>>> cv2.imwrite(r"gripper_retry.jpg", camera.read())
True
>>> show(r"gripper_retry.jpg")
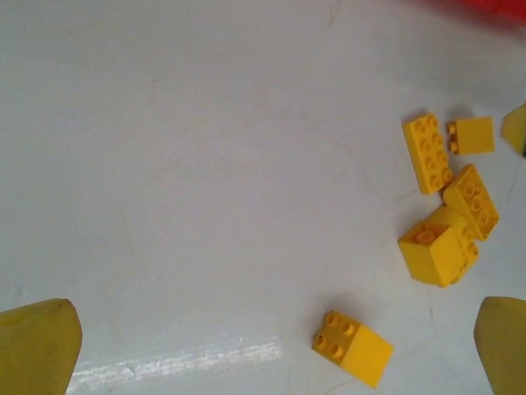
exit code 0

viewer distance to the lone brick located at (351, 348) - 26 cm.
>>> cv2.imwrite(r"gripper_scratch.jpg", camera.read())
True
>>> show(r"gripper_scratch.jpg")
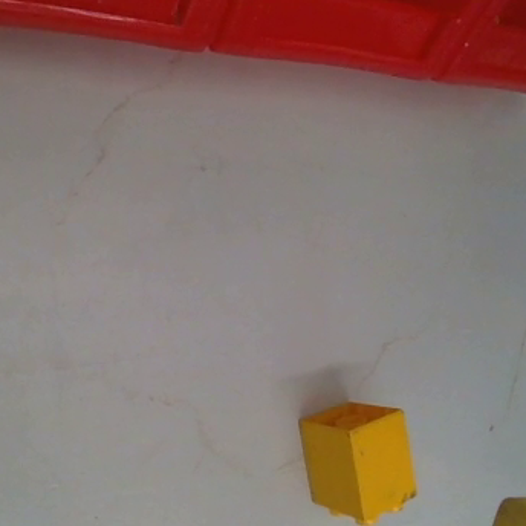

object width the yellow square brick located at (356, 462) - 4 cm.
